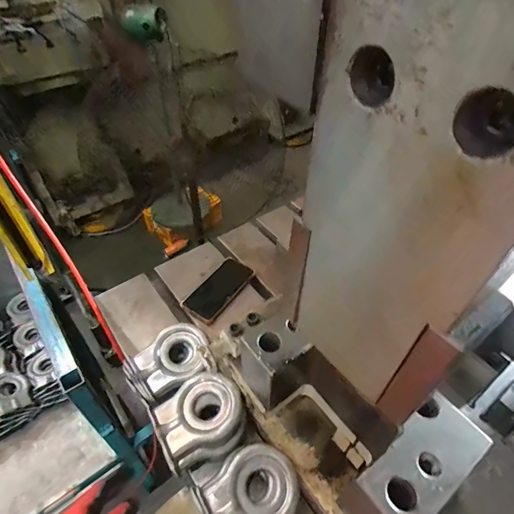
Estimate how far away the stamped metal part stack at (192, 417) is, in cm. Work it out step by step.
Edge pixels: (157, 437), (243, 404)
Real size ≈ 13.4 cm
Size in the image = √((243 - 157)² + (437 - 404)²) = 92 px
Focal length ≈ 350 px
Distance from the camera = focal length · real size / size in the image = 350 · 13.4 / 92 = 51.0 cm
